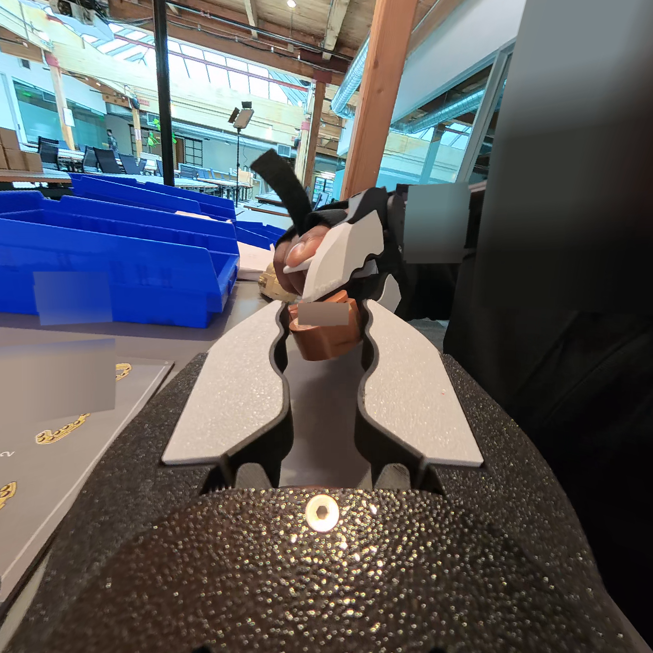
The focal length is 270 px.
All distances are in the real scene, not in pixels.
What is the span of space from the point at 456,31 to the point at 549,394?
14.742 ft

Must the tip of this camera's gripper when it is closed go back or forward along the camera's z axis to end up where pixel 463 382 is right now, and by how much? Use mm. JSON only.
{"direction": "back", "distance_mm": 61}

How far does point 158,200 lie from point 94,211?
19.2cm

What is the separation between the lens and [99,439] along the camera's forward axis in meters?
0.184

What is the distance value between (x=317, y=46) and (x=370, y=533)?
6.124m

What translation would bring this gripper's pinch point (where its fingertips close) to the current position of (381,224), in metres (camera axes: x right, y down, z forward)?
(0.039, -0.061, 0.050)

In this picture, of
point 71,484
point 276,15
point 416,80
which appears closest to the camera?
point 71,484

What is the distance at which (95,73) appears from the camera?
488.5 cm

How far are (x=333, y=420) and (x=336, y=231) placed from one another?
0.533 ft

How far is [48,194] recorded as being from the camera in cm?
207.5

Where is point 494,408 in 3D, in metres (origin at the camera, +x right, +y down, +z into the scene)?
(0.045, 0.022, 0.074)

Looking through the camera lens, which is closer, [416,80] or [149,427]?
[149,427]

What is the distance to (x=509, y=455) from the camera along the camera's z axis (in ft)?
0.205

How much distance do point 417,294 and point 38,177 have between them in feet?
8.929

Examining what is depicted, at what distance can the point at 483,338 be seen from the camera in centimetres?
32.1

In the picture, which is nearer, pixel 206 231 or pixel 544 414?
pixel 544 414

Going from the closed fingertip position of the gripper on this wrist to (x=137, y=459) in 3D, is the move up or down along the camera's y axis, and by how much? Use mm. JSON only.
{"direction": "down", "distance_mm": 41}

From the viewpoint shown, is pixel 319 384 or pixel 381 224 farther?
pixel 319 384

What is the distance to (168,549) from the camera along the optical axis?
4.4 cm

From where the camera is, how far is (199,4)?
4322 mm

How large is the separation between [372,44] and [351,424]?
6.462 feet

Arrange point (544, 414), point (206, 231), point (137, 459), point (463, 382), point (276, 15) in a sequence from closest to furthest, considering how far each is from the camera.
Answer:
point (137, 459) → point (463, 382) → point (544, 414) → point (206, 231) → point (276, 15)

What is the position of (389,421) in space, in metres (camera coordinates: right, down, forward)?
(0.016, 0.024, 0.070)

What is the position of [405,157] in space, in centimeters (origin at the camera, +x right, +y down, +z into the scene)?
(138.0, -295.3, 478.1)

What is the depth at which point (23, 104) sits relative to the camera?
470.3cm

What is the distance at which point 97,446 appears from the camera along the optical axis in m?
0.179

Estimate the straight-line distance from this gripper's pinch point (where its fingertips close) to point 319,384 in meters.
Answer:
0.158
